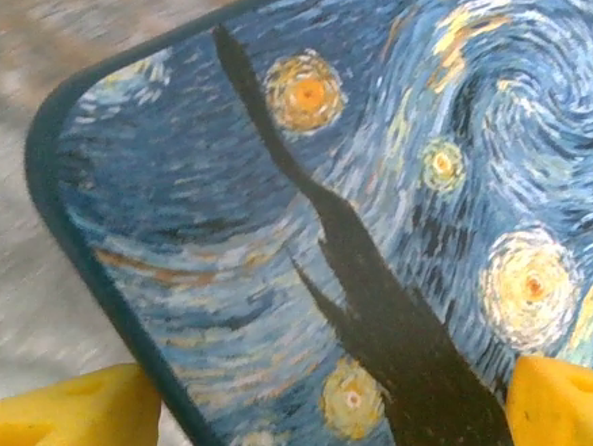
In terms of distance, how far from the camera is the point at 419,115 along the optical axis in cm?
9.0

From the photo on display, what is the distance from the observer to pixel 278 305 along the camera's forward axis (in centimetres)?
8.3

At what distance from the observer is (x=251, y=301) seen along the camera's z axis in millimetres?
82

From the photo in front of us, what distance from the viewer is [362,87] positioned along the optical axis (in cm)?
8.6

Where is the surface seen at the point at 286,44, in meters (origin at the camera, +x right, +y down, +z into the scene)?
(-0.002, -0.028, 0.082)

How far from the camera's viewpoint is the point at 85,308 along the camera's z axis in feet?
0.456

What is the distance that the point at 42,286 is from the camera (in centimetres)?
13.6

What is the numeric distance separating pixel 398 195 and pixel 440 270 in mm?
15

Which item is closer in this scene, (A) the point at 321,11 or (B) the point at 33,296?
(A) the point at 321,11

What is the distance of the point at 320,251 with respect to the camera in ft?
0.279

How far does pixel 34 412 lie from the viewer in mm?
76

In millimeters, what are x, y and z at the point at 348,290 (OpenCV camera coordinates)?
(9, 11, 87)

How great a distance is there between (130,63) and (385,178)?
43 mm

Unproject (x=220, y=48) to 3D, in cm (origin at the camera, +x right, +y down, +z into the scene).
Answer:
(-1.1, -2.6, 7.8)

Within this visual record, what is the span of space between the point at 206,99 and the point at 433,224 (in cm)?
4.4

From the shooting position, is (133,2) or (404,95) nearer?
(404,95)

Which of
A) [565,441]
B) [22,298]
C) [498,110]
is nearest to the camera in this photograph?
[565,441]

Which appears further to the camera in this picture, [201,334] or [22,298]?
[22,298]

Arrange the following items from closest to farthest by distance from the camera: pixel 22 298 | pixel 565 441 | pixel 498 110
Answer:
pixel 565 441, pixel 498 110, pixel 22 298

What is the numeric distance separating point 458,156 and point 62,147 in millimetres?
64

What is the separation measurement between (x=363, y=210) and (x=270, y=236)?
0.64 inches

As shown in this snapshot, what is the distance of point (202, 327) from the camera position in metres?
0.080
